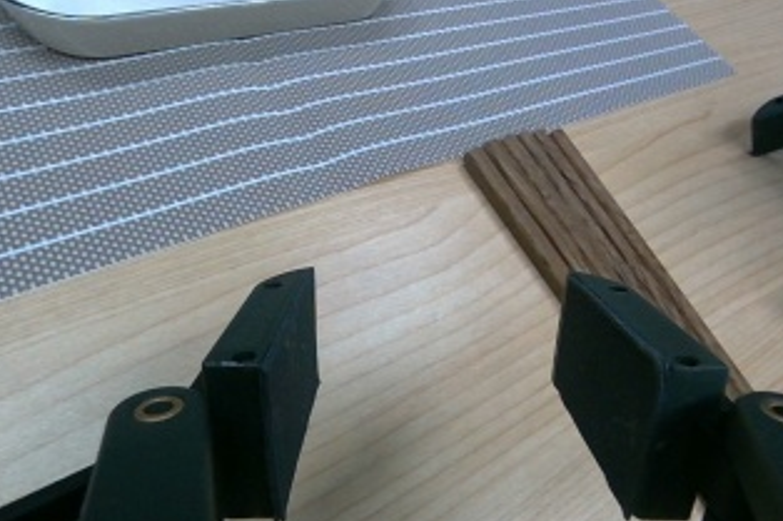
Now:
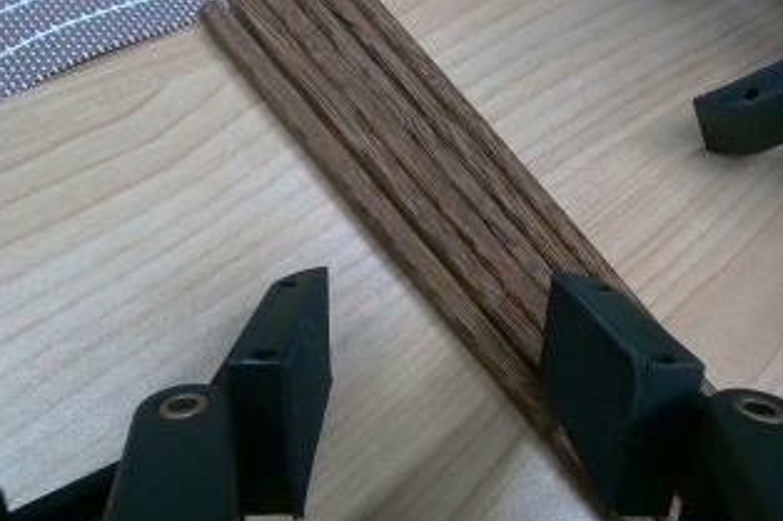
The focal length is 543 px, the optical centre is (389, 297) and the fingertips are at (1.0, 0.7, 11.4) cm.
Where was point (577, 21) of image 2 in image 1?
[720, 199]
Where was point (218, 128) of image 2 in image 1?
[477, 244]
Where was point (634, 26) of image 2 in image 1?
[759, 210]
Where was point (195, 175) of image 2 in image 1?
[464, 279]
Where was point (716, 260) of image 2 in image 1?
out of view
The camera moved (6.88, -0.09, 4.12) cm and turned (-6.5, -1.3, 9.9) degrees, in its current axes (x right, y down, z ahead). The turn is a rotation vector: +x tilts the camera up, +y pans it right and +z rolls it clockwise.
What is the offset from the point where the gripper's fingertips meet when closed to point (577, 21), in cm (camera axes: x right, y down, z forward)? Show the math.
In image 1: (720, 199)
Lens distortion: small
Without the rotation = (720, 199) rotated by (6.5, 1.3, -9.9) degrees = (720, 72)
Disparity in x = 720 - 577 = 143 px
Pixels from centre = 720 - 389 = 331 px
Depth = (focal length * move right - pixels from centre * move ahead) / disparity = (543 * 6.88 - 331 * 4.12) / 143 = (3735.84 - 1363.72) / 143 = 2372.12 / 143 = 16.6 cm
Right of the camera = (x - centre x) * depth / focal length = (577 - 389) * 16.6 / 543 = 5.7 cm
Down from the camera = (y - centre y) * depth / focal length = (21 - 297) * 16.6 / 543 = -8.4 cm
From the fingertips = (right, down, depth) - fingertips = (5.7, -8.4, 16.6) - (1.0, 0.7, 11.4) = (4.7, -9.1, 5.2) cm
Between the fingers? no
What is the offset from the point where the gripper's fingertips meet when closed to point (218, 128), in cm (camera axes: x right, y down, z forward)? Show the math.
In image 1: (477, 244)
Lens distortion: small
Without the rotation = (477, 244) rotated by (6.5, 1.3, -9.9) degrees = (475, 165)
Disparity in x = 475 - 218 = 257 px
Pixels from centre = 475 - 389 = 86 px
Depth = (focal length * move right - pixels from centre * move ahead) / disparity = (543 * 6.88 - 86 * 4.12) / 257 = (3735.84 - 354.32) / 257 = 3381.52 / 257 = 13.2 cm
Right of the camera = (x - centre x) * depth / focal length = (218 - 389) * 13.2 / 543 = -4.2 cm
Down from the camera = (y - centre y) * depth / focal length = (128 - 297) * 13.2 / 543 = -4.1 cm
From the fingertips = (right, down, depth) - fingertips = (-4.2, -4.1, 13.2) - (1.0, 0.7, 11.4) = (-5.2, -4.8, 1.8) cm
Between the fingers? no
